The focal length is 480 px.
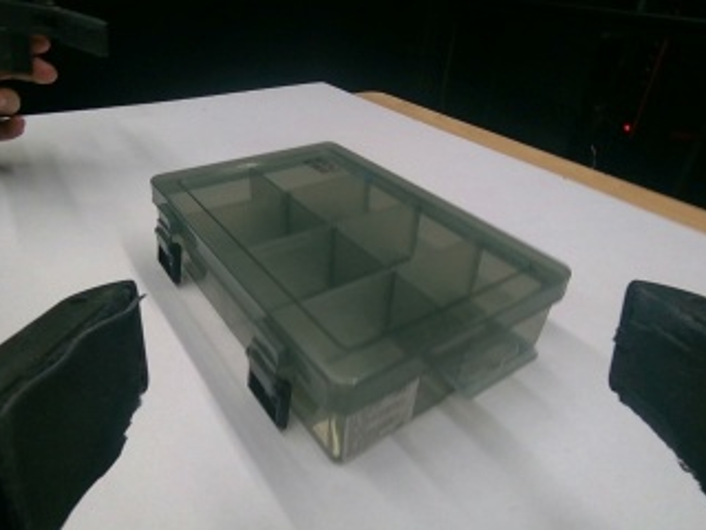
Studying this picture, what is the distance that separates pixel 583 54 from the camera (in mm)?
1628

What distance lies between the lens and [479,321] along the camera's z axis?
194 millimetres

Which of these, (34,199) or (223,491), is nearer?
(223,491)

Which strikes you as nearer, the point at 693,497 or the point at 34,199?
the point at 693,497

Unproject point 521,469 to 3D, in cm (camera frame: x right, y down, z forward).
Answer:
(6.6, 8.0, 18.9)

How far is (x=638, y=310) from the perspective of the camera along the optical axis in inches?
3.30

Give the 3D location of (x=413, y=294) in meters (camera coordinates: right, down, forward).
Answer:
(0.026, 0.013, 0.207)

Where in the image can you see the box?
(356,274)

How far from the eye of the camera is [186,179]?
0.938 feet

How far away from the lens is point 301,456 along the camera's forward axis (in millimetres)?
185

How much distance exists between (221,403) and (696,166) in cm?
171.1

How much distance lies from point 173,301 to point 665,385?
0.766ft

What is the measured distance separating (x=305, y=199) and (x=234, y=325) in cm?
9.8

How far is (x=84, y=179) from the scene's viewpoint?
1.233 ft

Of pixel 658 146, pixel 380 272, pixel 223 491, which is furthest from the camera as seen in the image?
pixel 658 146

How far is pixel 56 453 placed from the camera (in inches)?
2.39

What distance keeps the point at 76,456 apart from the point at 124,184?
13.88 inches

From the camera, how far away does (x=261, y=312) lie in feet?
0.621
